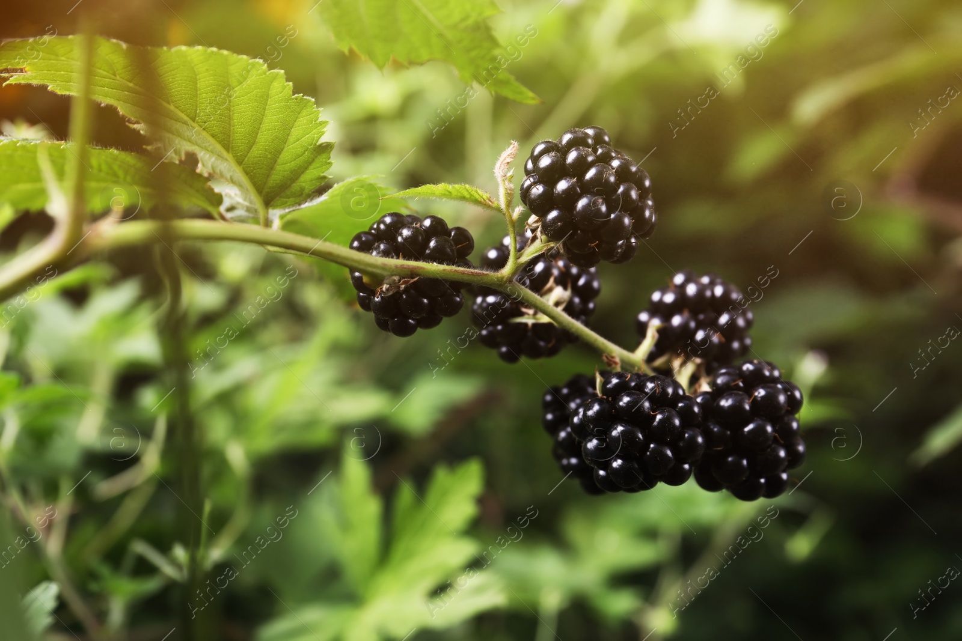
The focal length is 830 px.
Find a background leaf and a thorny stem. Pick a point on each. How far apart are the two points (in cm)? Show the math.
Background leaf: at (450, 194), depth ≈ 14.2 cm
Thorny stem: at (346, 258), depth ≈ 13.3 cm
Difference across the image ≈ 2.0 cm
Depth difference = 14.2 - 13.3 = 0.9 cm
Total distance = √(difference across the image² + depth difference²) = √(2.0² + 0.9²) = 2.2 cm
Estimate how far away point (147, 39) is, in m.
0.129
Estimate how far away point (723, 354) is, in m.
0.175
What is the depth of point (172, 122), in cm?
14.3
